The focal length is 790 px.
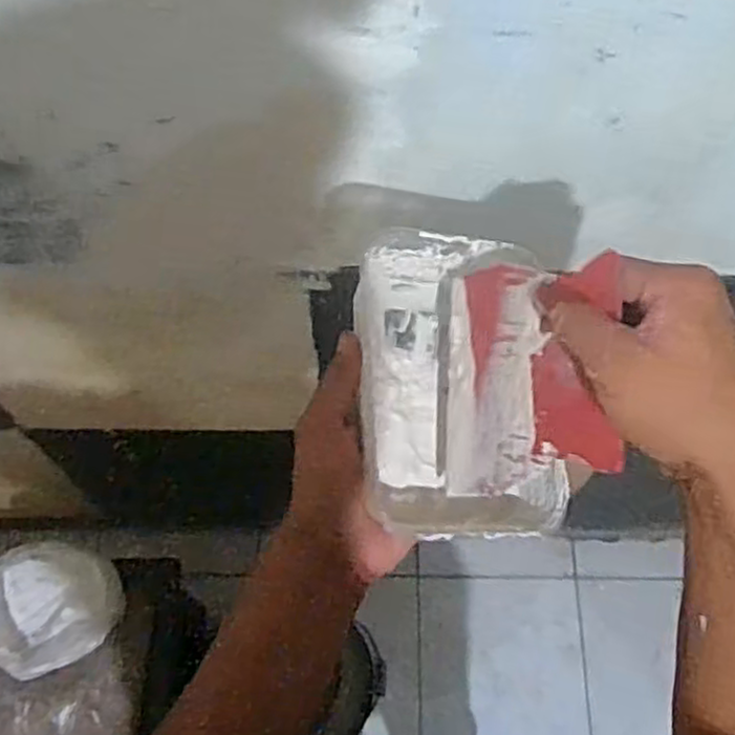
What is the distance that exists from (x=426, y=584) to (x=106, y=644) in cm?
61.4

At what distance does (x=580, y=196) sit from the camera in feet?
1.877

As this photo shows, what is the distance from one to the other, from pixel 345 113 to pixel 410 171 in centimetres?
7.0

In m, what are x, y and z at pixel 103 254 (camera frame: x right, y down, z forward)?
(-0.223, -0.096, 0.679)

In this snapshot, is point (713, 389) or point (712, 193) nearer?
point (713, 389)

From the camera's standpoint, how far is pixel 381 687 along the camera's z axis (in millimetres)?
1356

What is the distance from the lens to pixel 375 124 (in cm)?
52.1

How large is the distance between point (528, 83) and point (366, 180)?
0.139 m

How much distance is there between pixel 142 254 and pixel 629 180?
403 mm

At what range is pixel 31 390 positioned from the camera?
0.920m

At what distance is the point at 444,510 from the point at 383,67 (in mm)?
265

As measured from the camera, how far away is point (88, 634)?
0.988 metres

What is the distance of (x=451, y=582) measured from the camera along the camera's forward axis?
4.709ft

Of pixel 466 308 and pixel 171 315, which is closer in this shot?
pixel 466 308

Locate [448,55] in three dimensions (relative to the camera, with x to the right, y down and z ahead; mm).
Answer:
(48, -184, 463)

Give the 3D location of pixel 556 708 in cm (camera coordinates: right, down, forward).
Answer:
(32.3, 58.3, 132.2)

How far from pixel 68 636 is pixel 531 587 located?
803 mm

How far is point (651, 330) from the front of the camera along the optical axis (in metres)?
0.344

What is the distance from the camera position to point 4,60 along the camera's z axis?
0.472m

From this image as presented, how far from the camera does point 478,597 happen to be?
1.425 m

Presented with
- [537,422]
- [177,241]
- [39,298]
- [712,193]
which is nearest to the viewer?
[537,422]

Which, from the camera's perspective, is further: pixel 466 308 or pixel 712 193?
pixel 712 193

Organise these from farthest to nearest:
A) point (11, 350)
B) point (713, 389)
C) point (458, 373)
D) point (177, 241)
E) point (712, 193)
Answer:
point (11, 350) > point (177, 241) > point (712, 193) > point (458, 373) > point (713, 389)
